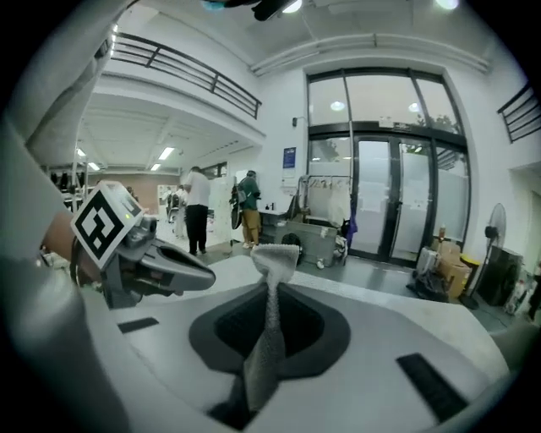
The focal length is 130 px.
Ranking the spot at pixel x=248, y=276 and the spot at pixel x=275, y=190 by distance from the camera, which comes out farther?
The spot at pixel x=275, y=190.
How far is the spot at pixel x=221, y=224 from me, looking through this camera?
~3.27 meters.
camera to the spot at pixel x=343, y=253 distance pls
~1.98 meters.
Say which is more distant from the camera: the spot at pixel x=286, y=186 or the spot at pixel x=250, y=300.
The spot at pixel x=286, y=186.
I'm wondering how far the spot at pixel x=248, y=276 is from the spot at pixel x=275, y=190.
~2.46 meters.
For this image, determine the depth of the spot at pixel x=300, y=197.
~2.49 meters.
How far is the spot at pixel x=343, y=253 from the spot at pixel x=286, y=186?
~1.68 meters.
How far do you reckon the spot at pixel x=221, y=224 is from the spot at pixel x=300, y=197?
~2.14 meters.
